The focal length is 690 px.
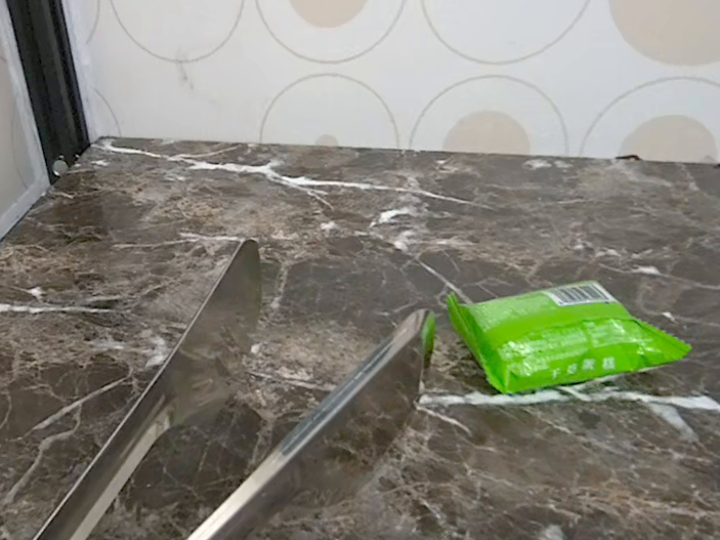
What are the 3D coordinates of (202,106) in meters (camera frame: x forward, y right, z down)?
(0.517, -0.125, -0.119)

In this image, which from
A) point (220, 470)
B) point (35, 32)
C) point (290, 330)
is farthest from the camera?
point (35, 32)

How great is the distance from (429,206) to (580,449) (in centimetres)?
17.3

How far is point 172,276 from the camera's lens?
35.9 cm

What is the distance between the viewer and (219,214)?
1.335ft

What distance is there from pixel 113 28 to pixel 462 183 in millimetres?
277

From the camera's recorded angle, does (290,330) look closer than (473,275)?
Yes

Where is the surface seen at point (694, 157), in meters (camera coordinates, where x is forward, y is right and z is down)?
(0.506, 0.213, -0.071)

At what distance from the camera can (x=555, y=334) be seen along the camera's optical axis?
0.30m

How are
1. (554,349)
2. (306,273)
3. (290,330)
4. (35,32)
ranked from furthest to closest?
(35,32), (306,273), (290,330), (554,349)

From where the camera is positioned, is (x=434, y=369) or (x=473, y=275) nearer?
(x=434, y=369)

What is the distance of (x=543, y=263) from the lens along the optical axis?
37.6cm

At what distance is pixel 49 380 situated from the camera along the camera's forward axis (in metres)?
0.29

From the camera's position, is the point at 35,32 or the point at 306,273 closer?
the point at 306,273

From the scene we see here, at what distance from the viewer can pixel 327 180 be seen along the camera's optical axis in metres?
0.44

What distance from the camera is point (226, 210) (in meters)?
0.41

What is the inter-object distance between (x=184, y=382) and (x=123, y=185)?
0.22m

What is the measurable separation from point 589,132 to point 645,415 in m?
0.25

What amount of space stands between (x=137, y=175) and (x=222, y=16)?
0.13m

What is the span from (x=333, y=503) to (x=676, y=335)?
0.568ft

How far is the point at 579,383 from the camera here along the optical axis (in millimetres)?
309

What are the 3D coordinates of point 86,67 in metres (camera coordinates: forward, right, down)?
(0.506, -0.216, -0.149)

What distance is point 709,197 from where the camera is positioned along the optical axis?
43.0cm
